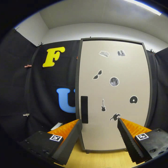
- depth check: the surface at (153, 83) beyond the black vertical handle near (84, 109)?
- Yes
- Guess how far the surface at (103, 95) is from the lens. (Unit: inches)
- 12.5 inches
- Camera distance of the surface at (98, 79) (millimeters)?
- 329 millimeters
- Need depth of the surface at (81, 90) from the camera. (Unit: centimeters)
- 34.3 centimeters
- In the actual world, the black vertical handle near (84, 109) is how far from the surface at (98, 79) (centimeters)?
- 17.4 centimeters
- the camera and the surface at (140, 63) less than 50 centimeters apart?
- Yes
